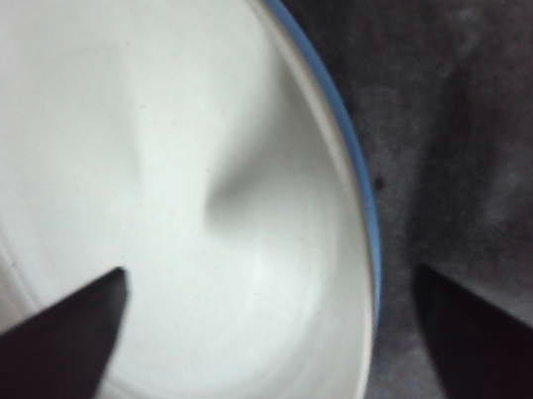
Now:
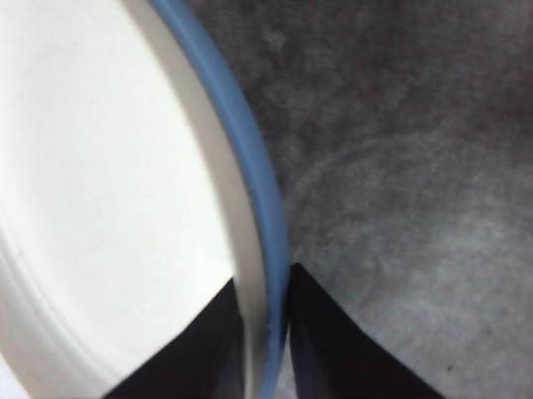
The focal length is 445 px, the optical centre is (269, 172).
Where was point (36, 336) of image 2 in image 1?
out of view
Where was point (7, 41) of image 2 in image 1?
out of view
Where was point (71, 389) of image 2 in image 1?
out of view
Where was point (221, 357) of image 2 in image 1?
on the gripper
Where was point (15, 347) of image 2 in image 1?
out of view
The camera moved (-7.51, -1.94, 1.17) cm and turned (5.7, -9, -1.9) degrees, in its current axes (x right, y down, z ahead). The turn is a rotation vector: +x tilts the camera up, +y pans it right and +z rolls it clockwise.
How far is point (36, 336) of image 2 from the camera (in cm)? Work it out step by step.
Match in image 1: out of view, so can't triangulate
Estimated depth ≈ 21.2 cm
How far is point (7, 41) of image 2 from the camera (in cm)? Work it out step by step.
Match in image 1: out of view, so can't triangulate
Estimated depth ≈ 15.1 cm
